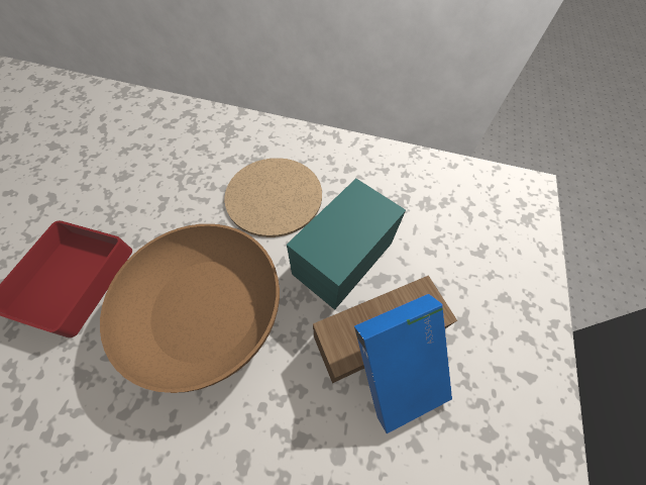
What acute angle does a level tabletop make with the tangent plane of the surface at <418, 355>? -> 51°
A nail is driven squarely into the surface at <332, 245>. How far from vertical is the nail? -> 0°
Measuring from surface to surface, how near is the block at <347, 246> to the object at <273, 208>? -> 1 in
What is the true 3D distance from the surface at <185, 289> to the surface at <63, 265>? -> 5 in
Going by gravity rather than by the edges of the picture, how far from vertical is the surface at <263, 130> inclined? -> 90°
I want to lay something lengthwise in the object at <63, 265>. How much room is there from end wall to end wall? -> 3 in
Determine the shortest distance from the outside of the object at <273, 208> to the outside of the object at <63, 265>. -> 4 in
